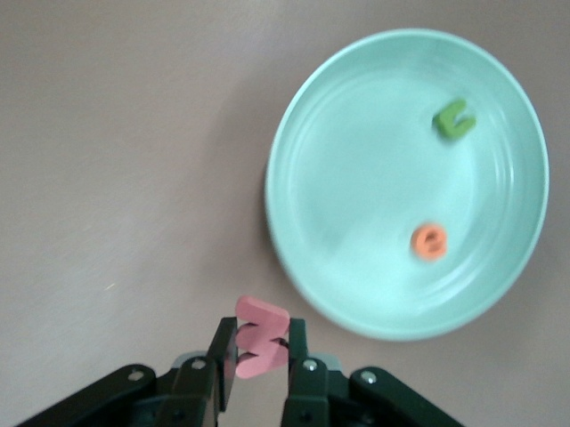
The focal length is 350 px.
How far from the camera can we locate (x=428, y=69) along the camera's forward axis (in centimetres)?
23.3

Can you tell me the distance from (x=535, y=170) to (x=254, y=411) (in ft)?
0.869

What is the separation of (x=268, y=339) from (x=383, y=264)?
125 mm

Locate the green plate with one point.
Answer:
(303, 294)

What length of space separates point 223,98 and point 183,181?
6.0 cm

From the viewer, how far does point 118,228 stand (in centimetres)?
22.0

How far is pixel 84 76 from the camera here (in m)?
0.209

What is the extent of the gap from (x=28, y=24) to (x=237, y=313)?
0.210 meters

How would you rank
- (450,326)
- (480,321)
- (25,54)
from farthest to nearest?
(480,321) > (450,326) > (25,54)

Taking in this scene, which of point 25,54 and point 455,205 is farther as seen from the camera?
point 455,205

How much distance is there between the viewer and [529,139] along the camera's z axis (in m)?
0.240

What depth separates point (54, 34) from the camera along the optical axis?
20.5 cm

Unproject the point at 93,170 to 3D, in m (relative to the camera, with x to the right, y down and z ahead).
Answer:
(-0.122, -0.028, 0.214)

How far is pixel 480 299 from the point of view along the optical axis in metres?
0.246

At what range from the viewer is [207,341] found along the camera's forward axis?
0.235m

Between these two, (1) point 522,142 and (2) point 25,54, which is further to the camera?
(1) point 522,142

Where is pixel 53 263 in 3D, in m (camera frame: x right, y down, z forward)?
(-0.147, 0.031, 0.215)

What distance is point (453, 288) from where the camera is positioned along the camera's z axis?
25.3cm
